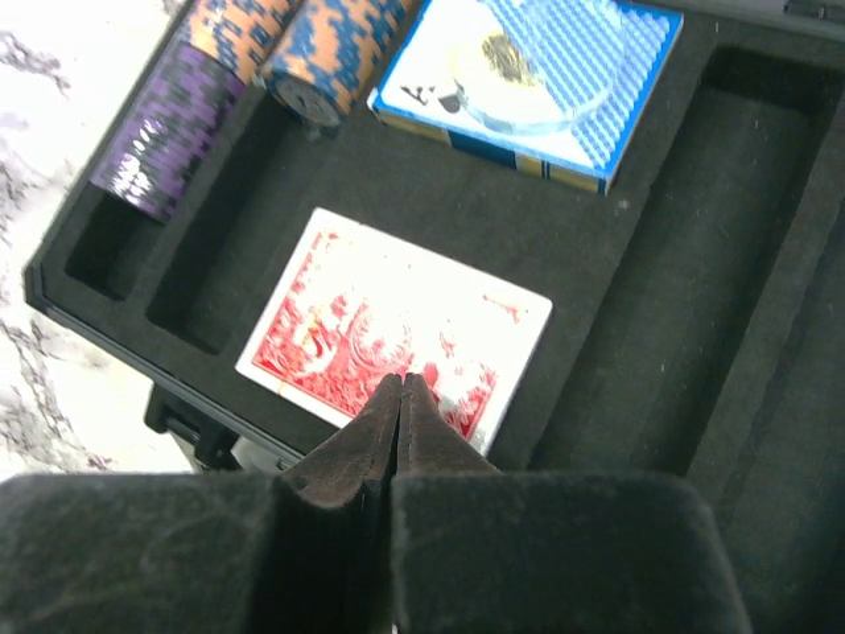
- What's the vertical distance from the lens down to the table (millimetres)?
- The lens's height over the table is 224 mm.
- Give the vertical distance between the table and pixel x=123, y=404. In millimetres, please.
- Measured up from the table, pixel x=123, y=404 is at 0 mm.
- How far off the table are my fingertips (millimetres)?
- The tool tip's height over the table is 80 mm.
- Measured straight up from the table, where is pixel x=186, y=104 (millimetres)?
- Pixel x=186, y=104 is 69 mm above the table.
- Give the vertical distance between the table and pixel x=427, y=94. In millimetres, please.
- Pixel x=427, y=94 is 64 mm above the table.
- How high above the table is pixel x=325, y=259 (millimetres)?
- Measured up from the table, pixel x=325, y=259 is at 63 mm.
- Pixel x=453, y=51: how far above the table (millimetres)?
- Pixel x=453, y=51 is 65 mm above the table.
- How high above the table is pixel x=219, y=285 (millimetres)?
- Measured up from the table, pixel x=219, y=285 is at 37 mm.
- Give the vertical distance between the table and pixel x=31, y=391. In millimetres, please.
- Pixel x=31, y=391 is 0 mm above the table.
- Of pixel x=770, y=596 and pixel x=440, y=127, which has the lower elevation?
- The one that's lower is pixel x=770, y=596.
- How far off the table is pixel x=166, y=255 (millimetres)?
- Relative to the table, the height of pixel x=166, y=255 is 58 mm.
